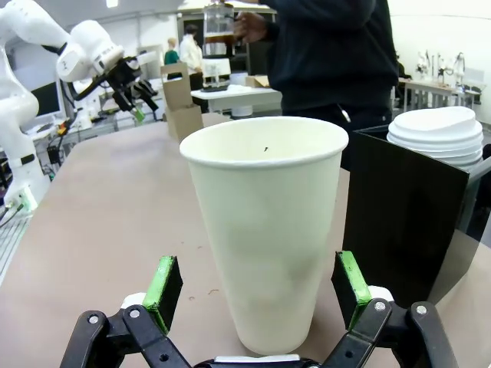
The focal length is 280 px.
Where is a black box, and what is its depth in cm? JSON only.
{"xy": [403, 208], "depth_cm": 18.9}
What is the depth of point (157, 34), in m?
5.63
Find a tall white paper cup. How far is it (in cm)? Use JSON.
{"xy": [265, 231], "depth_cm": 12.6}
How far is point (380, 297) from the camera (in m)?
0.10
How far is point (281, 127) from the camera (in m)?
0.18
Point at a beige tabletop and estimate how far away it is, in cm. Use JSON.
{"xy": [100, 231], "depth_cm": 38.1}
